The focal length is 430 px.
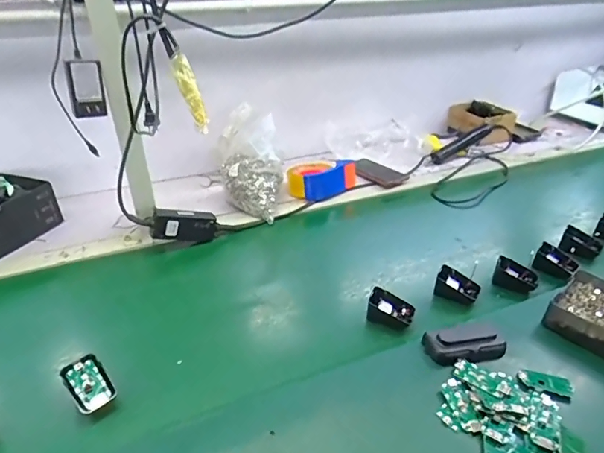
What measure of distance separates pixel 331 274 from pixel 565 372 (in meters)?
0.440

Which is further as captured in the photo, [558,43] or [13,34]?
[558,43]

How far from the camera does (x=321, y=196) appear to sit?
1.010 metres

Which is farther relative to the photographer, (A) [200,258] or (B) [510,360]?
(A) [200,258]

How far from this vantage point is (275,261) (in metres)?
0.880

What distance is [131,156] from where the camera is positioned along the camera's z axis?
739mm

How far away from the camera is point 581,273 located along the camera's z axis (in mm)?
687

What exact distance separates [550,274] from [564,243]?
9.8cm

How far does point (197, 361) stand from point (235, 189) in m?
0.345

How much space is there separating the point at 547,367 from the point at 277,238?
1.706 ft

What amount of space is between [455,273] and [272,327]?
357 mm

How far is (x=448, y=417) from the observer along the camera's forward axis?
50.9 cm

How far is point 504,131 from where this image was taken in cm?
126.6

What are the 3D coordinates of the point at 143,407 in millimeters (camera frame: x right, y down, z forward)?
(-282, 321, 766)

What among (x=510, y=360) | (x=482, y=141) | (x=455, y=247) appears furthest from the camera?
(x=482, y=141)

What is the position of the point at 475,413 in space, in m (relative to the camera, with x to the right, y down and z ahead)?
(0.205, 0.221, 0.510)

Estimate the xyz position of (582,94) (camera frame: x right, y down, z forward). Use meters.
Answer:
(1.019, -0.479, 1.570)

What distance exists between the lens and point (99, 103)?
674 millimetres

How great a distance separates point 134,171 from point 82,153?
240mm

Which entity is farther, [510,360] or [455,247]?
[455,247]

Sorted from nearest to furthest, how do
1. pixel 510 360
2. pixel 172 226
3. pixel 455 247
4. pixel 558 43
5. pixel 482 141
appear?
1. pixel 510 360
2. pixel 172 226
3. pixel 455 247
4. pixel 482 141
5. pixel 558 43

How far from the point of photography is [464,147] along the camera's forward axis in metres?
1.230

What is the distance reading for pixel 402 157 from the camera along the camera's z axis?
118.6cm
